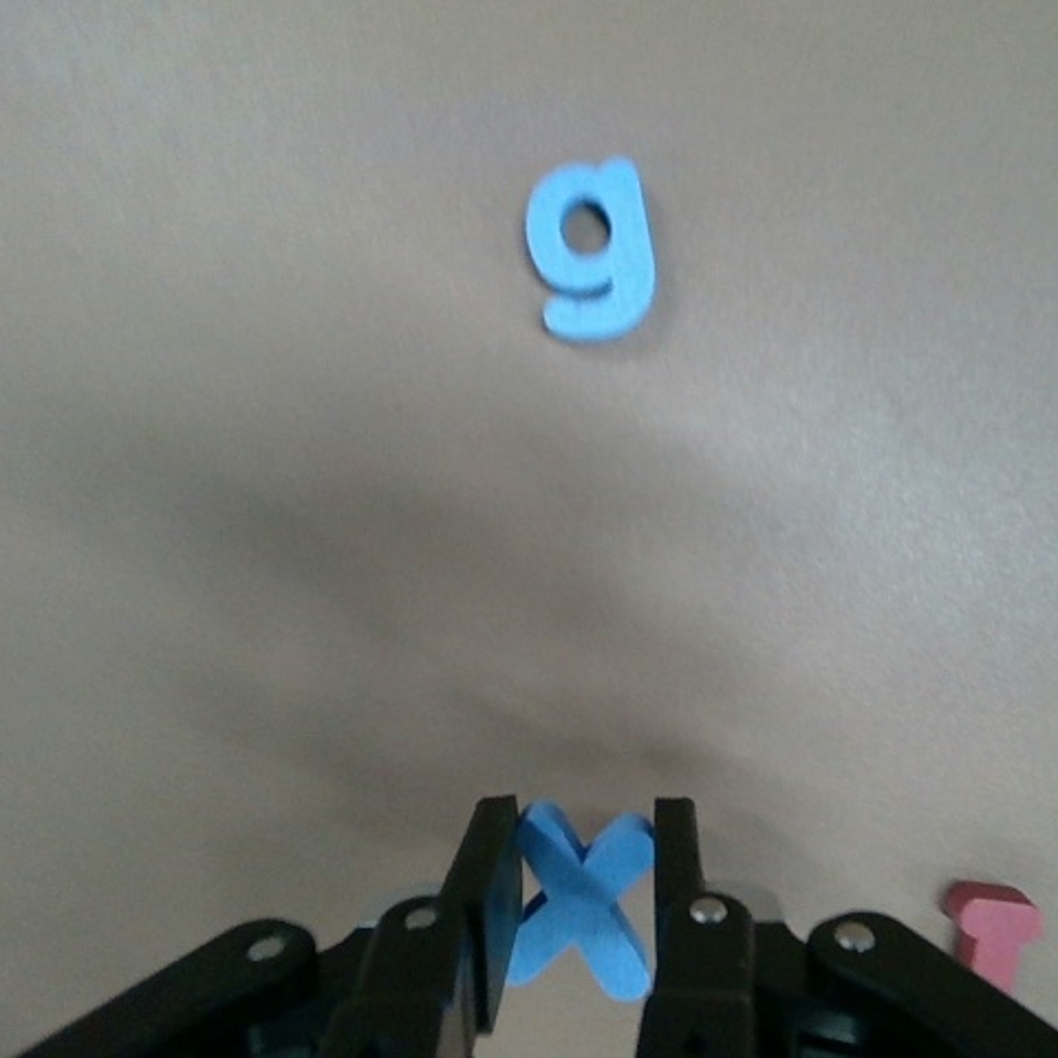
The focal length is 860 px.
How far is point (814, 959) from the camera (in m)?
0.11
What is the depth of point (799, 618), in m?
0.17
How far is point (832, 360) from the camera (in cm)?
17.1
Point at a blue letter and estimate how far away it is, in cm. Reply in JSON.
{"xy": [605, 287], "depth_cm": 16.7}
